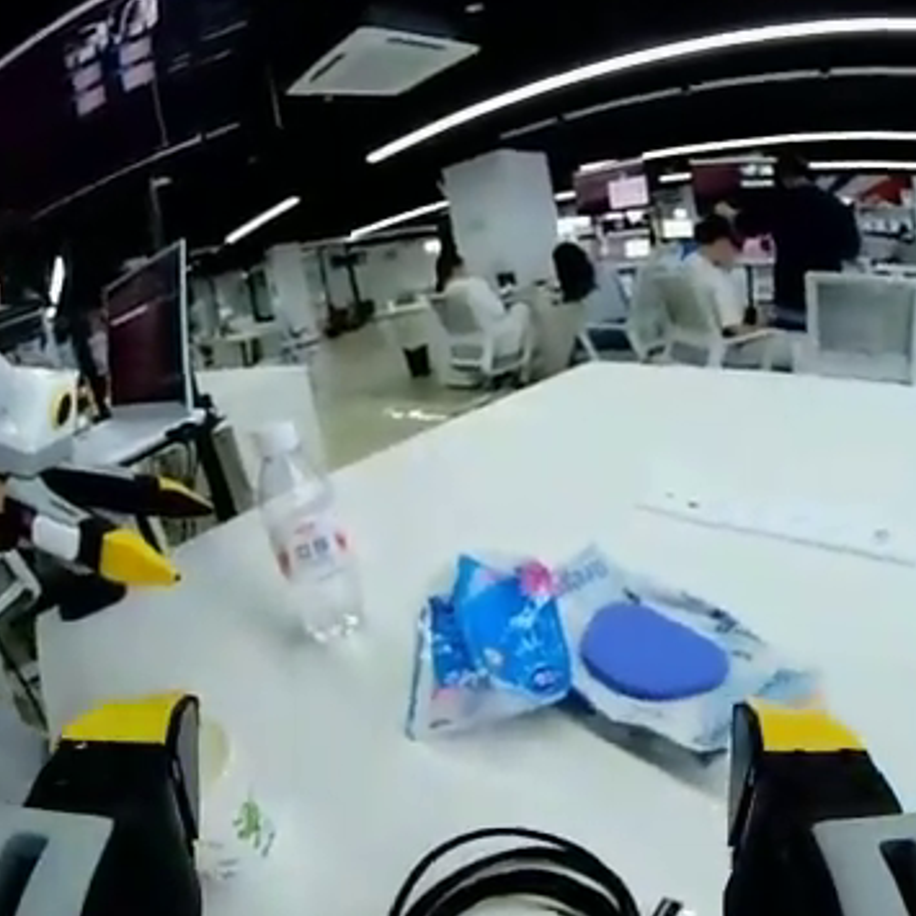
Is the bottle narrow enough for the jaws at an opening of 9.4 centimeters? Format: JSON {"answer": true}
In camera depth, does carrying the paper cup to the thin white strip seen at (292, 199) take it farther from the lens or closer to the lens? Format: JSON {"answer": "farther"}
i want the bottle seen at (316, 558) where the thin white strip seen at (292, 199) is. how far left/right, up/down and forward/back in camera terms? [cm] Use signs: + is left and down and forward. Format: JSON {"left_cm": 158.7, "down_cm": -281.6, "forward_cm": 457.3}
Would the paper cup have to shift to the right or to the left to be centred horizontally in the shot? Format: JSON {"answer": "right"}
